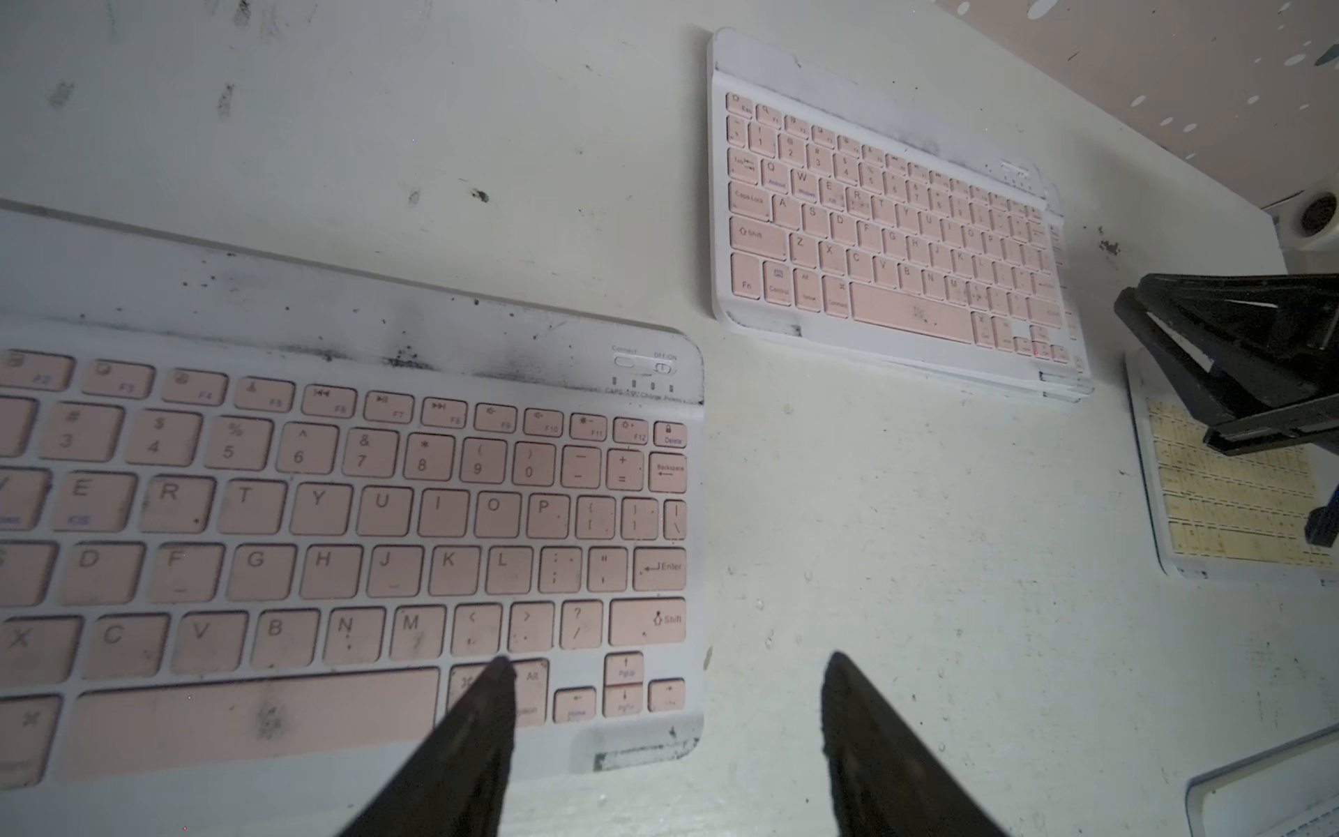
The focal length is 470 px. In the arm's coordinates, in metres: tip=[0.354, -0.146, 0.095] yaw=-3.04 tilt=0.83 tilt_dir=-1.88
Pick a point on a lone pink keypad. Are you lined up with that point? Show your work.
Lone pink keypad: pixel (348, 522)
Spot straight below the gripper: (583, 627)
Error right in the picture ~ -0.072 m
Error up in the picture ~ 0.031 m
Picture right, in the arm's axes = (cos(yaw), sin(yaw)) = (cos(-3.04), sin(-3.04)) = (-0.995, -0.101)
Picture up, in the arm's axes = (-sin(yaw), cos(yaw)) = (0.101, -0.995)
Move = error right * picture right + error up * picture up = -0.072 * (-0.995, -0.101) + 0.031 * (0.101, -0.995) = (0.075, -0.024) m
Goal = tip + move = (0.354, -0.146) + (0.075, -0.024) = (0.429, -0.170) m
Length of the move = sqrt(0.075**2 + (-0.024)**2) = 0.079 m
Lined up (within 0.02 m)? 0.079 >= 0.02, so no
